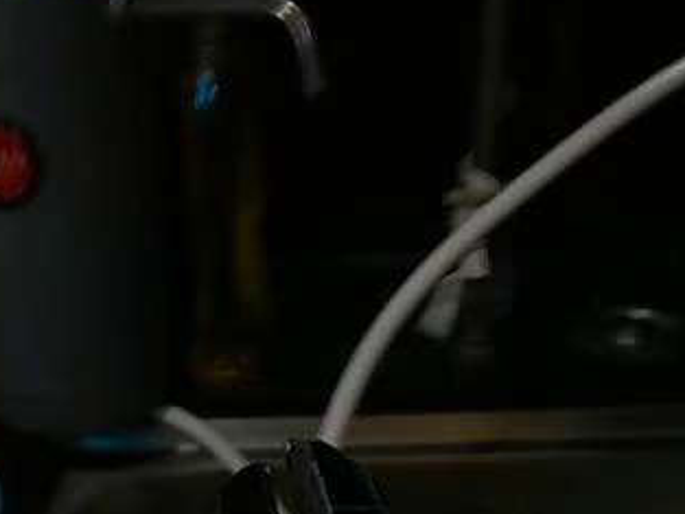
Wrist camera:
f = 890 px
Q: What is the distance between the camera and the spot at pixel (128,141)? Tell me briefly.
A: Estimated at 40.7 cm.
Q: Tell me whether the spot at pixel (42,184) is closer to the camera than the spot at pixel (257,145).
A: Yes
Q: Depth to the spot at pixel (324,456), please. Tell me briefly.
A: Somewhere near 9.6 cm.
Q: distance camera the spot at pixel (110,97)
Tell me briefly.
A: Its depth is about 39.4 cm.
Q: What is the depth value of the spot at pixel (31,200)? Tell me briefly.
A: 39.3 cm or so.
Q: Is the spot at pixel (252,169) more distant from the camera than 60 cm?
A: No
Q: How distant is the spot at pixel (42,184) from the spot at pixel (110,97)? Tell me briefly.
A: My estimate is 5.0 cm.
